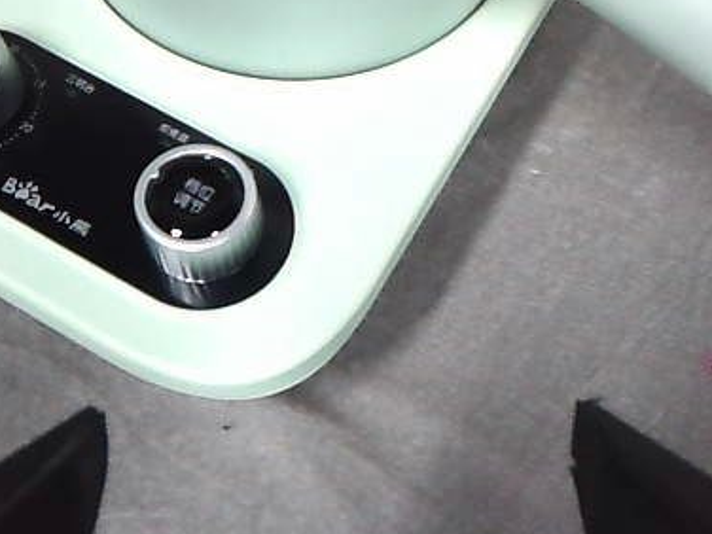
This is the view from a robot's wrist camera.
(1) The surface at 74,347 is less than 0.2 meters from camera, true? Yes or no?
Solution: no
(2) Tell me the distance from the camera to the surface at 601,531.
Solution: 0.112 meters
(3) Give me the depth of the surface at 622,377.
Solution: 0.290 meters
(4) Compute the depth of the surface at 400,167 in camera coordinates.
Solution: 0.255 meters
